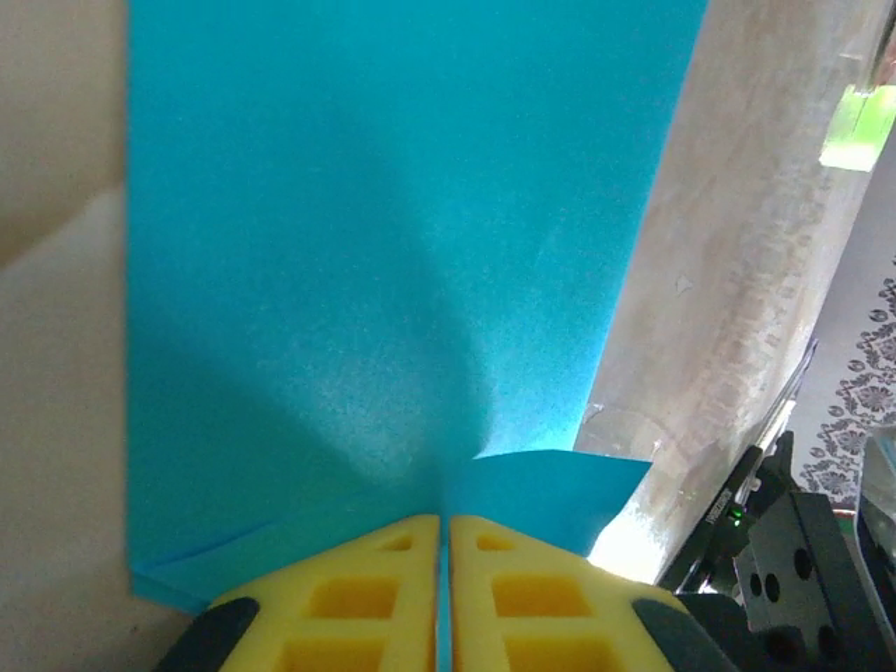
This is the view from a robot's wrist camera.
**In a straight line, how far is the teal-blue paper sheet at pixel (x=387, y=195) from the fingertips? Answer in centimetres.**
5.9

